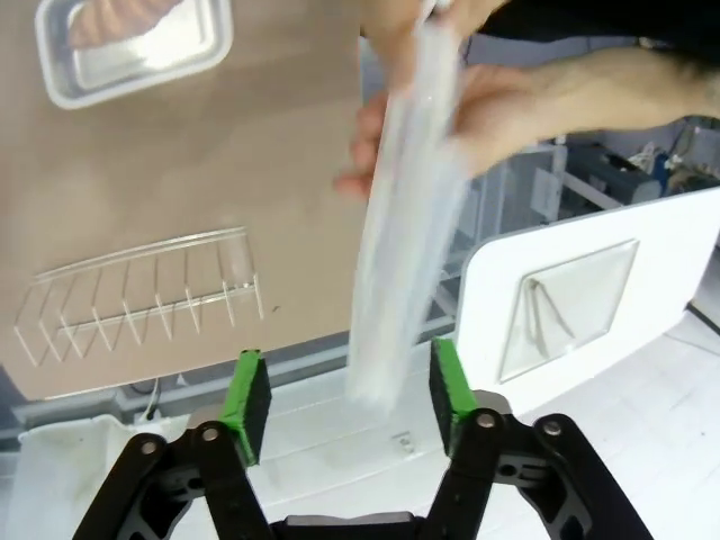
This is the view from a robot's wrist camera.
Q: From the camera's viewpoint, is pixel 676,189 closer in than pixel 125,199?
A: Nope.
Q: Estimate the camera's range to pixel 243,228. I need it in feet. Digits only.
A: 1.6
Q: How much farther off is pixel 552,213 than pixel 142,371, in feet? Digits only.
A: 4.0
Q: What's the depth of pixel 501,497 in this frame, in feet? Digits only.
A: 4.1
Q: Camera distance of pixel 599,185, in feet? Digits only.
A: 5.4
